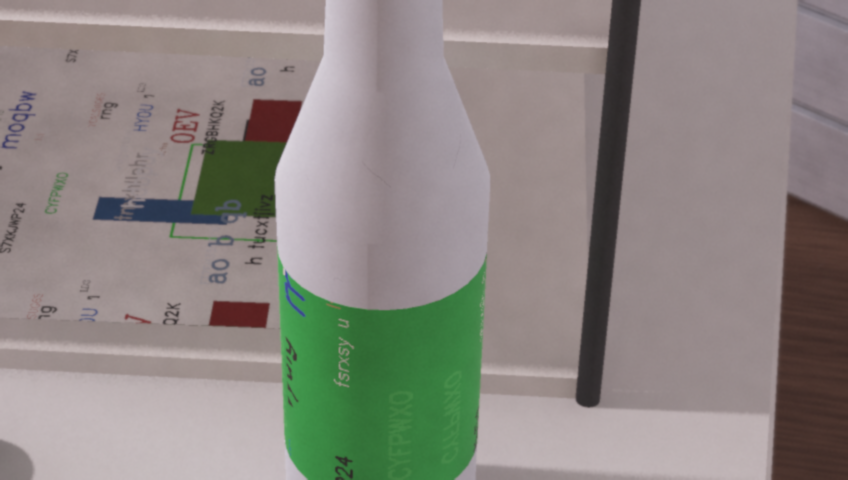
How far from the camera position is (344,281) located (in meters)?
0.513

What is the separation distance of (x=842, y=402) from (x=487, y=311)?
1231 mm

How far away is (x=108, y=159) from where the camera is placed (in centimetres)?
75.1

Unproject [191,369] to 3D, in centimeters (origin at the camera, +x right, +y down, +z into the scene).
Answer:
(-8.2, 4.5, 66.2)

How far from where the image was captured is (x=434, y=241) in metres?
0.507

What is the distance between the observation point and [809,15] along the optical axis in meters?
1.967

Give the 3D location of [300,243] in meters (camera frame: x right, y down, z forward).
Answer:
(-0.034, 0.001, 0.515)

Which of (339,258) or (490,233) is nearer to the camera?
(339,258)

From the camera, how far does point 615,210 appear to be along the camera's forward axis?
605 mm

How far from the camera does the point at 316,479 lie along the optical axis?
56.7 centimetres

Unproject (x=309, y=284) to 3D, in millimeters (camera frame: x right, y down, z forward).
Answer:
(-32, 12, 521)

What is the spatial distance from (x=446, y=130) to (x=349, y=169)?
0.028 metres

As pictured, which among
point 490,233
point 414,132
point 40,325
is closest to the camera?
point 414,132

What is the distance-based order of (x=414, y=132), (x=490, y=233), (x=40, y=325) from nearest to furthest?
(x=414, y=132)
(x=40, y=325)
(x=490, y=233)

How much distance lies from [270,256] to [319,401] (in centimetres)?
16.6

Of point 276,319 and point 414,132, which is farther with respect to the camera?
point 276,319

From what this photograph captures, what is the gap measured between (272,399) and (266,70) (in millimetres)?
196

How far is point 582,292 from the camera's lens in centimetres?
69.1

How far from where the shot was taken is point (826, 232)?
6.755ft

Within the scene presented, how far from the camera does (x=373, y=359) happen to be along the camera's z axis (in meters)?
0.528

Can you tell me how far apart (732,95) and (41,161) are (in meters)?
0.294

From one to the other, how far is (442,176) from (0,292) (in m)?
0.244

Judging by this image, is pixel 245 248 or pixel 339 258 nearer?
pixel 339 258
